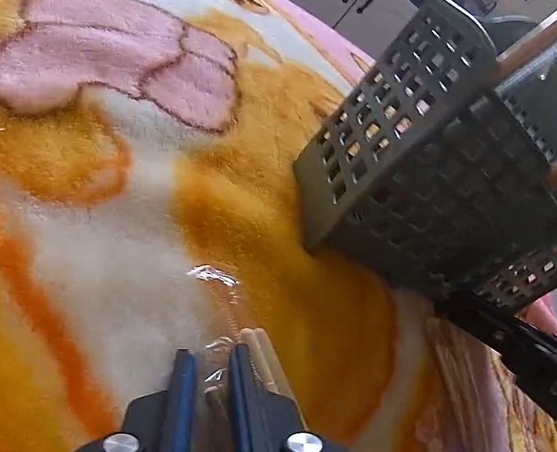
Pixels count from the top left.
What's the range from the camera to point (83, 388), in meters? ~0.094 m
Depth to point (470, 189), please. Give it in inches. ~6.9 in
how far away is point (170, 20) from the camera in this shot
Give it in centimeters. ~26.2 cm
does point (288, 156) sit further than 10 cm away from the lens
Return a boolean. True
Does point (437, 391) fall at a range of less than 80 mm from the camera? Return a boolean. False
